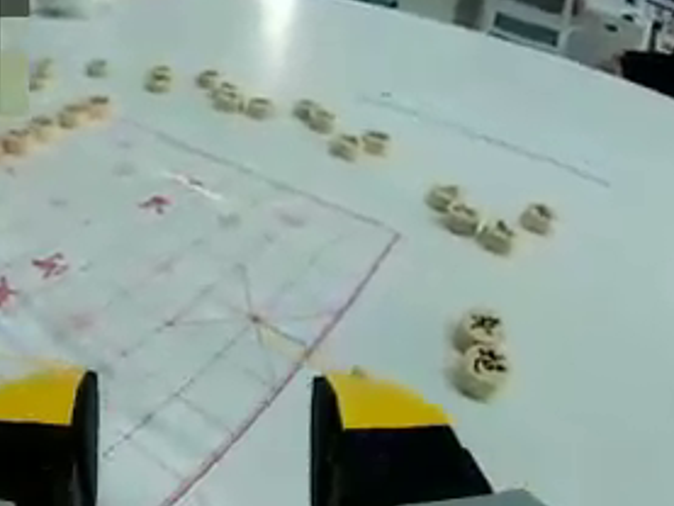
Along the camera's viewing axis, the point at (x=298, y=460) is 19.6 centimetres out.
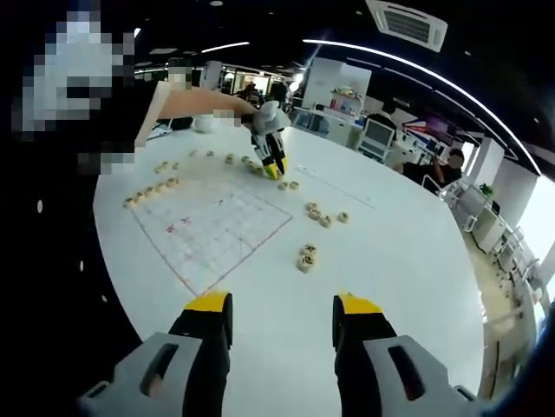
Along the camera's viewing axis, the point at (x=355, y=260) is 31.3 centimetres out.
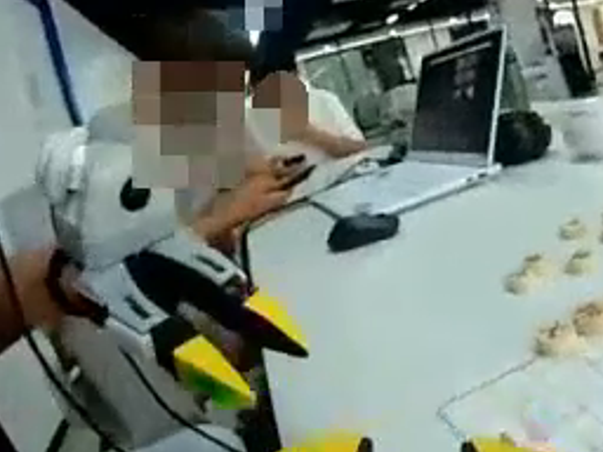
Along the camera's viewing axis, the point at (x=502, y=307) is 36.5 centimetres out.
